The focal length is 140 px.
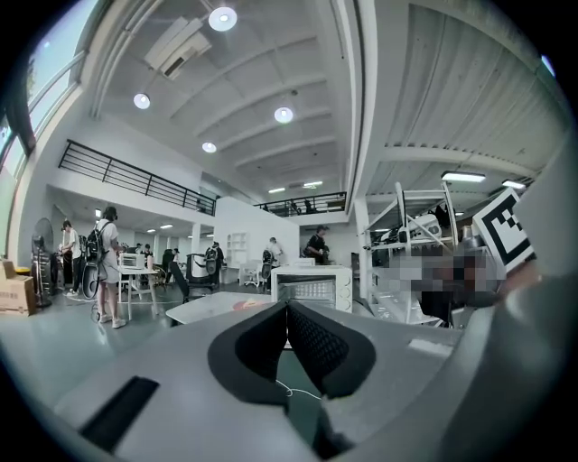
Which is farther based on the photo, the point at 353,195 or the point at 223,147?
the point at 223,147

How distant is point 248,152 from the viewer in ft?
17.501

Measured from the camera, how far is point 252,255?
177.18 inches

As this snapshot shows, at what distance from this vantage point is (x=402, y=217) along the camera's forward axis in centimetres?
102.6

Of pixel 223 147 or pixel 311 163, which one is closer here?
pixel 223 147

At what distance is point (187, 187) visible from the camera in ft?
14.316

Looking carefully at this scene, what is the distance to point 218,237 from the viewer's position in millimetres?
5077

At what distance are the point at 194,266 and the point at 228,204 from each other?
2.761 meters

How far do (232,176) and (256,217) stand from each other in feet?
9.779

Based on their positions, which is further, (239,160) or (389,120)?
(239,160)

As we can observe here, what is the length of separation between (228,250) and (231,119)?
4.709 m

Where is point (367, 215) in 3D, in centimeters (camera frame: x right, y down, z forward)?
(188.6, -39.2, 294.3)

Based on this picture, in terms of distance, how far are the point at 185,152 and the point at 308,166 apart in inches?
207.87

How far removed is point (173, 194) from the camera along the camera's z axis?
385.8cm

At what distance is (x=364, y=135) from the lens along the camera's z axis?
1.410m

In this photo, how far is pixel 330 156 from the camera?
533.3 cm

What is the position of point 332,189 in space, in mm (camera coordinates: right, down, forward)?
(2218, -2046, 6307)

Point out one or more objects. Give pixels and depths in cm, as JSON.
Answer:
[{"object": "distant white toaster oven", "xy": [312, 288], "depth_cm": 88.5}]
